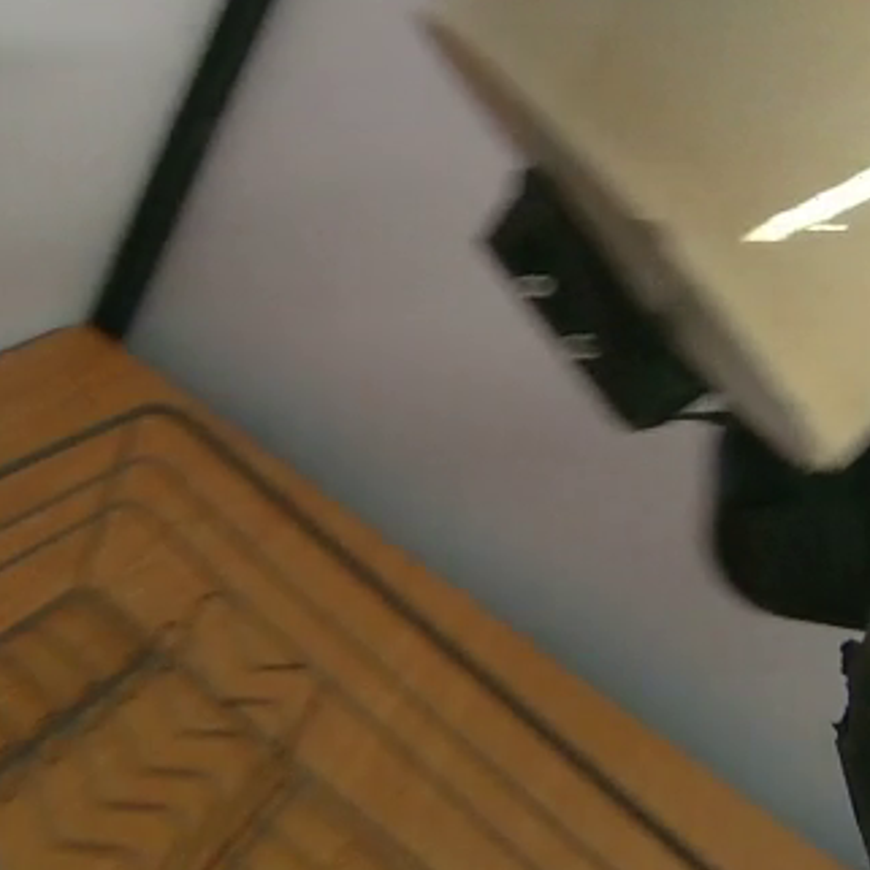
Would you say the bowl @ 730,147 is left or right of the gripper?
right
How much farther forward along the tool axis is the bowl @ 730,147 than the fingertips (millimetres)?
98 mm
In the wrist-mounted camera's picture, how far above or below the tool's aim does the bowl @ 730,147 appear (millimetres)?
19 mm up
